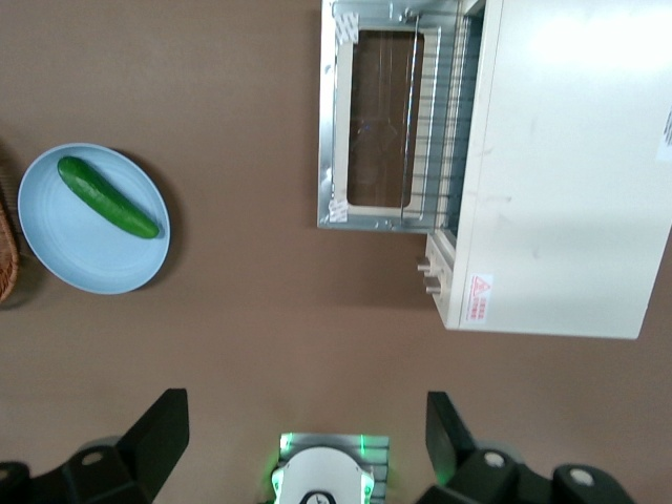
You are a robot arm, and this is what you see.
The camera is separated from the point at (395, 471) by 74.8 cm.
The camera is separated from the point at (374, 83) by 55.2 cm.
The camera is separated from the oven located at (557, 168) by 37.0 cm.
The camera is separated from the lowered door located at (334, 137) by 53.8 cm.
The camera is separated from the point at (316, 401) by 70.3 cm.
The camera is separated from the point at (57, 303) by 65.6 cm.
